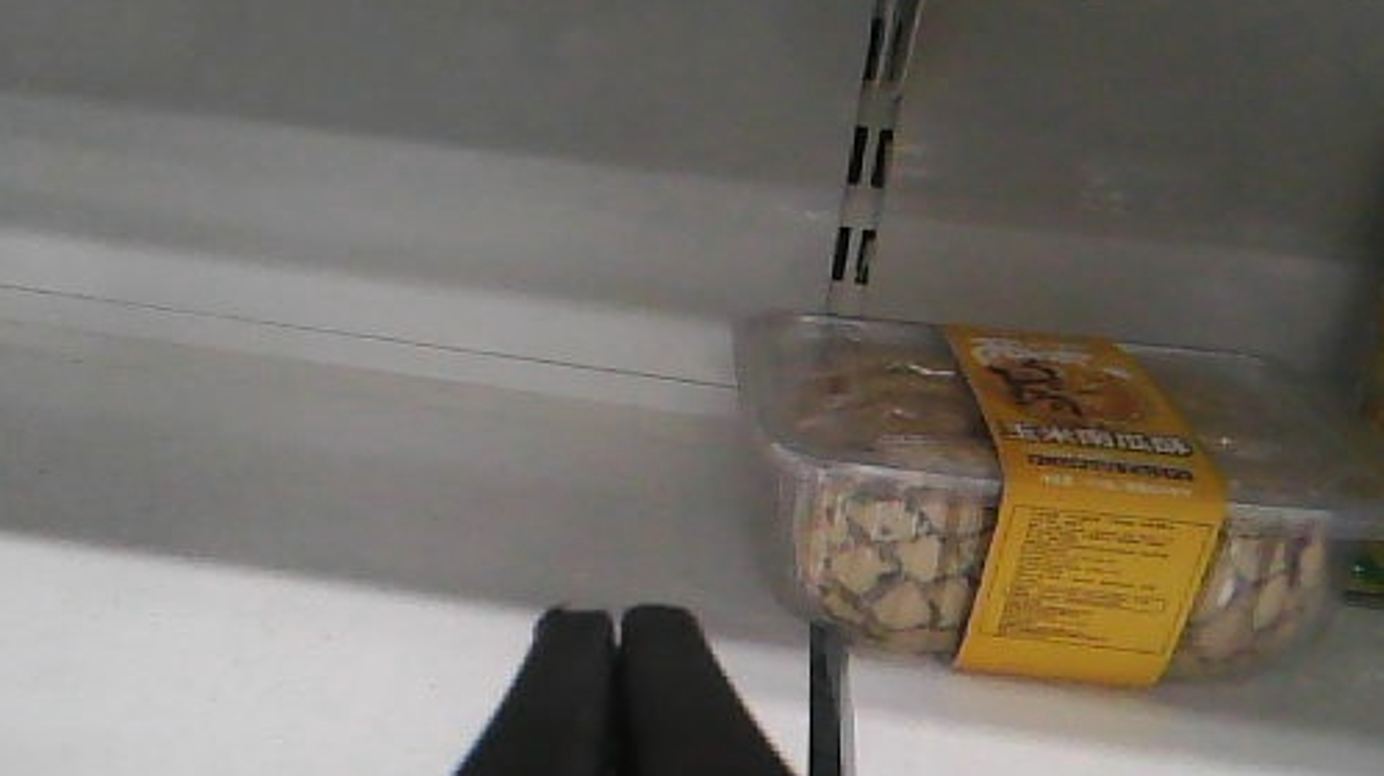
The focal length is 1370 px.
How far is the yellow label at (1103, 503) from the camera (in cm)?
43.8
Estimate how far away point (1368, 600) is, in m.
0.579
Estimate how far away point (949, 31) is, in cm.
61.4
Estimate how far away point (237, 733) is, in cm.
44.4
